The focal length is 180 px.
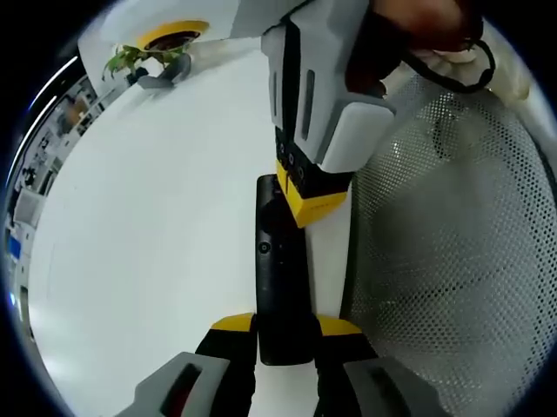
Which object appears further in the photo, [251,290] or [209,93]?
[209,93]

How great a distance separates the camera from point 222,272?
0.14m

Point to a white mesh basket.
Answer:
[452, 226]

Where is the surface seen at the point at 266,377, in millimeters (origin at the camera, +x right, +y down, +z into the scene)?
(-16, 117, 102)

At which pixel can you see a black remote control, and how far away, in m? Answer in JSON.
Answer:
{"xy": [277, 261], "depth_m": 0.127}

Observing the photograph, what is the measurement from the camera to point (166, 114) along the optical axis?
0.826 ft

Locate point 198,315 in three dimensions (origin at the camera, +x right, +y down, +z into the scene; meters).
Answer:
(-0.071, 0.074, 0.122)

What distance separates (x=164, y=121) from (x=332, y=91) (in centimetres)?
34.6

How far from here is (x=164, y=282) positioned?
0.13m

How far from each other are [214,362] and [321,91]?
0.342 ft

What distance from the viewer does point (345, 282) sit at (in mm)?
135

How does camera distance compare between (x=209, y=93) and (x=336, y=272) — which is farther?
(x=209, y=93)

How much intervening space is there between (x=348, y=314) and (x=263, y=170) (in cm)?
15.2

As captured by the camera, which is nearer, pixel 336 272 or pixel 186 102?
pixel 336 272

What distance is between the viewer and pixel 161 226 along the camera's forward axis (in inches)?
6.07

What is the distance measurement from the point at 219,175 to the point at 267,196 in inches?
2.77

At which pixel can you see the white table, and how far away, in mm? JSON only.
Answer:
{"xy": [156, 216], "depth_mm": 159}

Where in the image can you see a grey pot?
(157, 82)

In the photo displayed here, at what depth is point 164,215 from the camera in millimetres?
159

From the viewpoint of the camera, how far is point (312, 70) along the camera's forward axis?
0.04 meters

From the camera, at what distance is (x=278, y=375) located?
0.10 m
